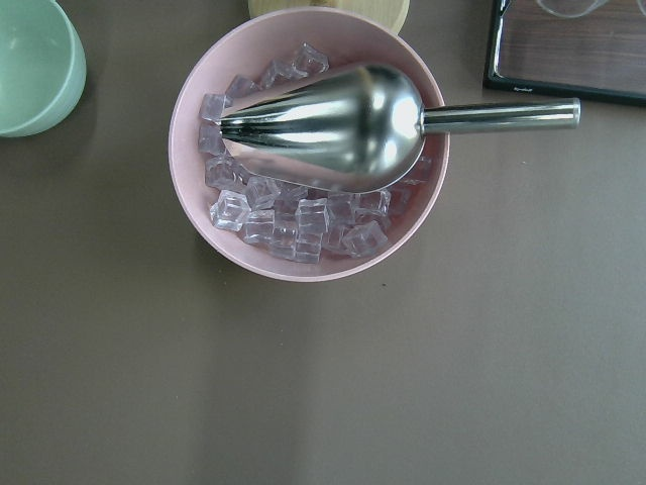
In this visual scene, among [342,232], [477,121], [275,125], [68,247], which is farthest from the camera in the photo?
[68,247]

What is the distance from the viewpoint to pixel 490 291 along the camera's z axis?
1.312ft

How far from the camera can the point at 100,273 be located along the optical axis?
42.6cm

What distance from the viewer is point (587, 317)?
392 mm

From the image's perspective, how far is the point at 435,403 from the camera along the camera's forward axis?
39.4 cm

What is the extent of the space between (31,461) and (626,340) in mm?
525

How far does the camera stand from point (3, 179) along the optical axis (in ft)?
1.449

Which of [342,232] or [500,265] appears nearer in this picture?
[342,232]

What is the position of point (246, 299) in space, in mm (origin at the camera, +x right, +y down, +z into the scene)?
(-69, 52, 414)

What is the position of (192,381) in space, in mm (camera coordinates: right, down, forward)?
(-116, 123, 410)

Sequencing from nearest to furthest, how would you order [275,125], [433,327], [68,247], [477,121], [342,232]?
[477,121]
[275,125]
[342,232]
[433,327]
[68,247]

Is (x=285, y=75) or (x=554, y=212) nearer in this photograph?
(x=285, y=75)

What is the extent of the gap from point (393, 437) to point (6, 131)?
40.9 cm

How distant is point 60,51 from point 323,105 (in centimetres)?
28.9

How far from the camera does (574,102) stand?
0.908ft

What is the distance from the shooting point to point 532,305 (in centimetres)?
39.6

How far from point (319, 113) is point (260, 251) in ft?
0.381

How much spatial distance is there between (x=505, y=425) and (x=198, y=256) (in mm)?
301

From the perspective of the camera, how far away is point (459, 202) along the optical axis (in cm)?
41.0

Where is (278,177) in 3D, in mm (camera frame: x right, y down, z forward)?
(-35, -48, 352)

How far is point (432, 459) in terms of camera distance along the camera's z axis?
389 mm

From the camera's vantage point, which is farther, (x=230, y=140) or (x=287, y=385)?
(x=287, y=385)

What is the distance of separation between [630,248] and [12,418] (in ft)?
1.843
